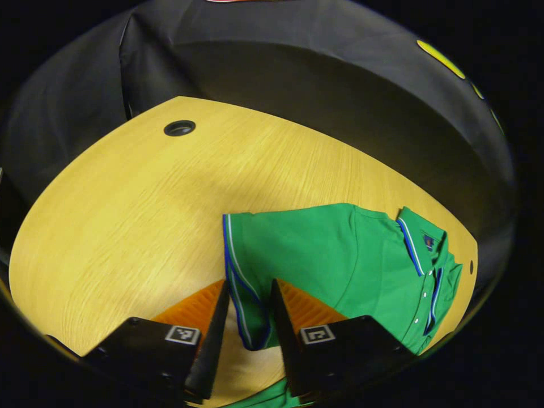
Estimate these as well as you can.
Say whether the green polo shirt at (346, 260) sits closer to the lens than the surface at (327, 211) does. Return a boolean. true
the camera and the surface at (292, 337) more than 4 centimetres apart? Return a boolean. true
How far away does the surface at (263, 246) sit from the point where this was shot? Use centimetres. Maybe 15.1 centimetres.
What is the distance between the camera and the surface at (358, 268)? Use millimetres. Roughly 152 millimetres from the viewpoint.
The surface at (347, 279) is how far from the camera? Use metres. Maybe 0.144 metres.
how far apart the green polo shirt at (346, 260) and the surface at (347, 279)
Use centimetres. Looks like 2.1 centimetres.
